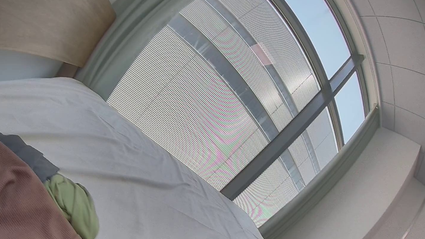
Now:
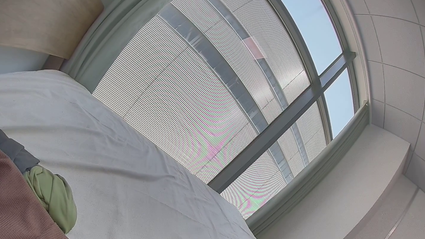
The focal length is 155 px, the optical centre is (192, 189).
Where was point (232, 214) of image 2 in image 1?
[245, 221]
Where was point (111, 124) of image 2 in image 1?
[126, 132]
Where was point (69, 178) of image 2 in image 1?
[90, 187]
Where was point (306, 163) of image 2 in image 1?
[317, 169]
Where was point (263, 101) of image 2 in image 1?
[272, 108]
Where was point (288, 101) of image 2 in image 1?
[297, 106]
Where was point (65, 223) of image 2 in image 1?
[88, 235]
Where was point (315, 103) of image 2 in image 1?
[326, 109]
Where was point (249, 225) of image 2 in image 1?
[262, 232]
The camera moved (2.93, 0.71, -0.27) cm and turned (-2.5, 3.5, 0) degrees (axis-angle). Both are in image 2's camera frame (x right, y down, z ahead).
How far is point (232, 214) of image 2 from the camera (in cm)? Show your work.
Match in image 1: (245, 221)
Lens distortion: small
With the camera's turn undone = (245, 221) rotated by (2.5, -3.5, 0) degrees = (234, 213)
Shift in x = 234 - 232 = 2 px, too small to triangulate
Depth ≈ 127.9 cm
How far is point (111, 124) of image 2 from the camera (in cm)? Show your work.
Match in image 1: (126, 132)
Lens distortion: too large to triangulate
Depth ≈ 68.6 cm
